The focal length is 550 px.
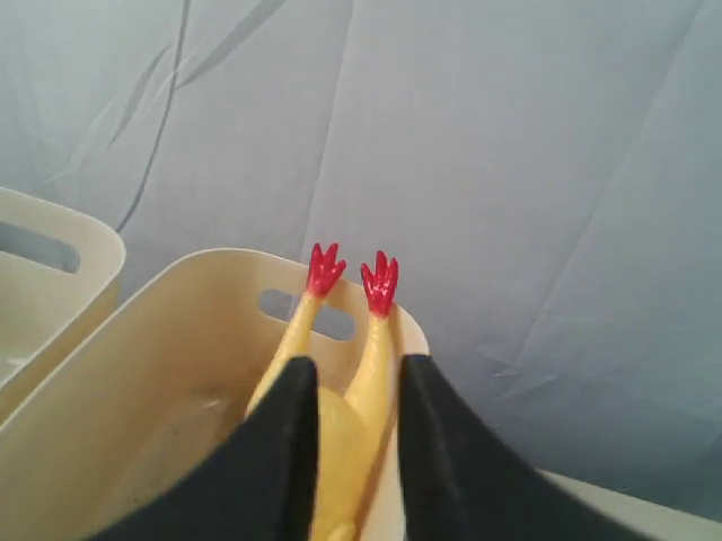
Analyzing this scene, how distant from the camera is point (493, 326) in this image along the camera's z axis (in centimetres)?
57.4

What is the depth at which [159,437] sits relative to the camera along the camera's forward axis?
0.410 m

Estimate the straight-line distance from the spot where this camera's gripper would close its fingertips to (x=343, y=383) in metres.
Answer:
0.298

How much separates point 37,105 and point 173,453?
1.215 feet

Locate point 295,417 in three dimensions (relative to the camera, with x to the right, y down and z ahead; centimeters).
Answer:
(-1.0, 2.8, 9.0)

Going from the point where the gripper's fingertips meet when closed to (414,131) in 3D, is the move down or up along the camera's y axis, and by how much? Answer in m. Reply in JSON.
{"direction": "up", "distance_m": 0.134}

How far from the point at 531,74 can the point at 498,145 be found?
6.3 cm

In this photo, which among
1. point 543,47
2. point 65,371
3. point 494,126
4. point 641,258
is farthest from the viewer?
point 641,258

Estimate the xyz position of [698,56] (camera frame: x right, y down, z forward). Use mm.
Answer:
(255, -143, 421)

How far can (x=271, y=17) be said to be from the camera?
464mm

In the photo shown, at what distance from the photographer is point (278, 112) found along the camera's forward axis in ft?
1.656

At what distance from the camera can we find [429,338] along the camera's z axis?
598 mm

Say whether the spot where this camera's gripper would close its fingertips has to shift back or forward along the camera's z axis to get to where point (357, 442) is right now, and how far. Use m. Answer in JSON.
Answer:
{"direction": "forward", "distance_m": 0.198}

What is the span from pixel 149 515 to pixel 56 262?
42.7cm

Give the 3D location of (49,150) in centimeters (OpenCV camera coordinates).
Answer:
(-31.7, -9.9, 57.3)

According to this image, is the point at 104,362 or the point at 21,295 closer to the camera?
the point at 104,362

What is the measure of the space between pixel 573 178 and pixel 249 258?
28.6 cm

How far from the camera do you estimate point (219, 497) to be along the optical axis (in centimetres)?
6.8

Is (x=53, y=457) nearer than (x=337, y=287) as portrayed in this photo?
Yes

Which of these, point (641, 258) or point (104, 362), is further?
point (641, 258)

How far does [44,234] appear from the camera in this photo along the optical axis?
1.274ft

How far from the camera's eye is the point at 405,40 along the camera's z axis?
1.488ft

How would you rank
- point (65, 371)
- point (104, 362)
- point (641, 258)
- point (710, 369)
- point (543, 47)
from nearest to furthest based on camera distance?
point (65, 371)
point (104, 362)
point (543, 47)
point (641, 258)
point (710, 369)

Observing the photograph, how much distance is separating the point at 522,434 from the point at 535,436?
1.4cm

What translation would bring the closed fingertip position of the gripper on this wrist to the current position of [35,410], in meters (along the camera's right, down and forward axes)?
(-0.145, 0.042, 0.133)

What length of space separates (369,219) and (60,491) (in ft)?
1.107

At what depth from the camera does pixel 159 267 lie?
0.619 metres
